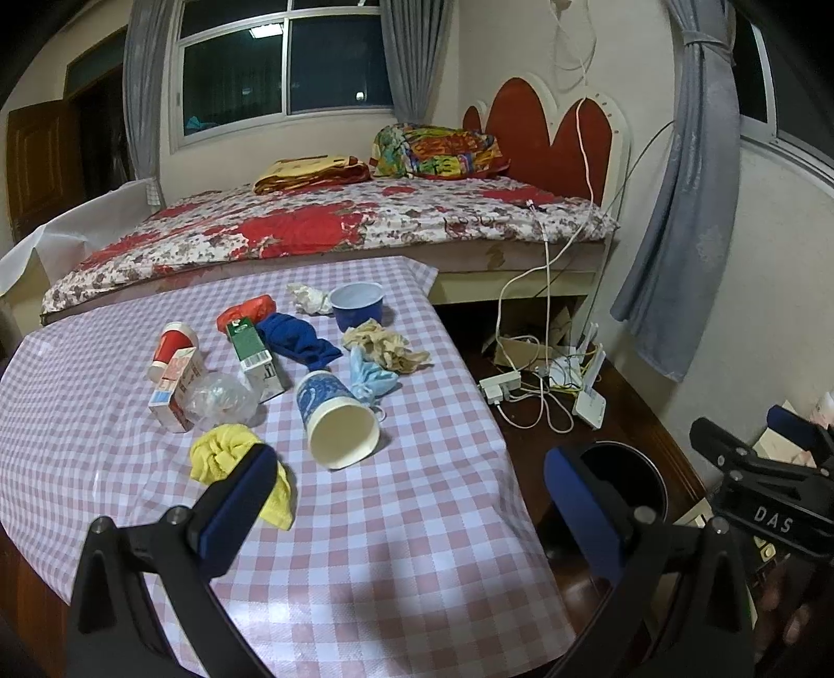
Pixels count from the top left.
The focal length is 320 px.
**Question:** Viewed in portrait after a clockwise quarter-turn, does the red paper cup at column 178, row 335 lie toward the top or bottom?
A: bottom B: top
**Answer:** B

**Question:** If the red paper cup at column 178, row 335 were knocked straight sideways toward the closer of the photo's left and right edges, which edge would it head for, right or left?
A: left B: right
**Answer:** A

